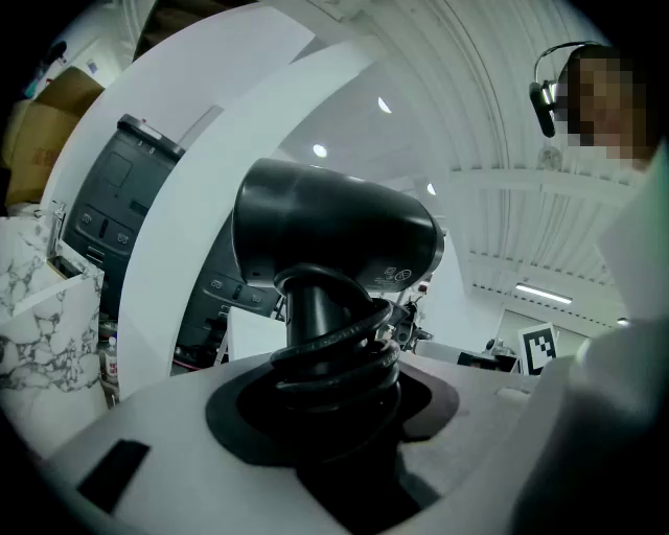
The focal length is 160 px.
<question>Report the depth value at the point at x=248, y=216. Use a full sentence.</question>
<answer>The point at x=248, y=216 has a depth from the camera of 73 millimeters.</answer>
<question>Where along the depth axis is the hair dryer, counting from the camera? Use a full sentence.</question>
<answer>From the viewpoint of this photo, the hair dryer is 83 millimeters away.</answer>
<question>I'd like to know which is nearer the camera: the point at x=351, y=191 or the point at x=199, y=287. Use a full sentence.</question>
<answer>From the camera's viewpoint, the closer of the point at x=351, y=191 and the point at x=199, y=287 is the point at x=351, y=191.</answer>
